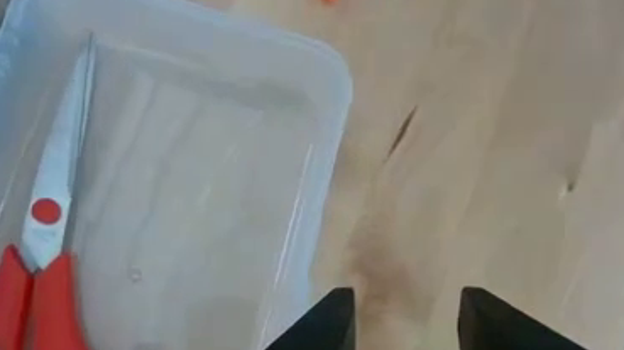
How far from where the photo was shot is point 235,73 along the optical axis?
0.857 feet

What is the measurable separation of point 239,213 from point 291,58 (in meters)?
0.072

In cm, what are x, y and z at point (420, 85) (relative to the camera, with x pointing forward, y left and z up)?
(27.3, -5.4, 4.4)

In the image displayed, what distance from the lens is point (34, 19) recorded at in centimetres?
23.6

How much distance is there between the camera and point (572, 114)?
27.8cm

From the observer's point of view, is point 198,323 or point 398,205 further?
point 398,205

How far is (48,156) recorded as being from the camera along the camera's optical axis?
0.237 m

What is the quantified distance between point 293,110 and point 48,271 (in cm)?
12.4

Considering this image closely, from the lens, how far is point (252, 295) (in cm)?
23.6

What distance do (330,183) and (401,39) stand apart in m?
0.084

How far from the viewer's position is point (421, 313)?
241mm

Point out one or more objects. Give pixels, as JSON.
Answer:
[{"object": "clear case", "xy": [173, 168]}]

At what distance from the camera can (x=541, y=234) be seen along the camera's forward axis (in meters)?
0.258

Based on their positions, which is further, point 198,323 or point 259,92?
point 259,92

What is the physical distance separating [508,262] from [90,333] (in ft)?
0.613

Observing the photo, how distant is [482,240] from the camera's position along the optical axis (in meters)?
0.253

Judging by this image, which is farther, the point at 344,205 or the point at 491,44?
the point at 491,44

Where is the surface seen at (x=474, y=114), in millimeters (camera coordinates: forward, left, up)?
(271, -81, 30)
